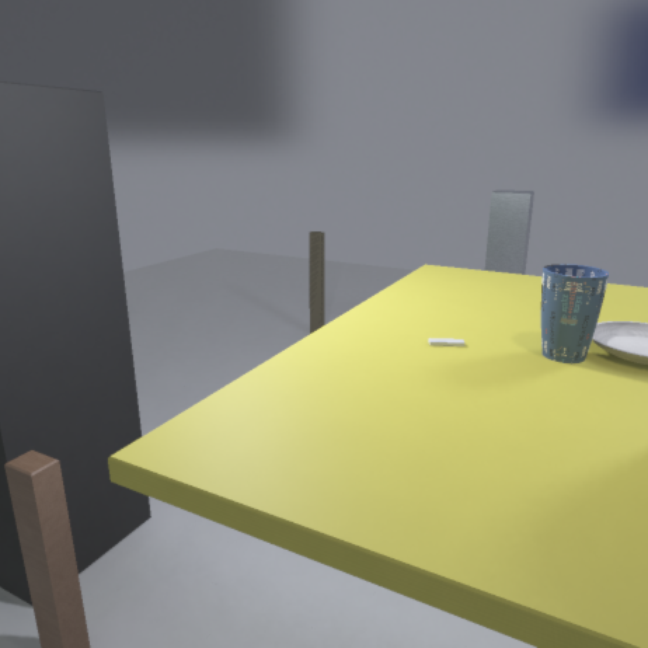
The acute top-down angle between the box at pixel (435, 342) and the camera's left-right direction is 5°.
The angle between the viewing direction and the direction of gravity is 71°.
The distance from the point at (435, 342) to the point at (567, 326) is 18 centimeters.
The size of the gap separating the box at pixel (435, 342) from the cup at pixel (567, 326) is 11 centimeters.
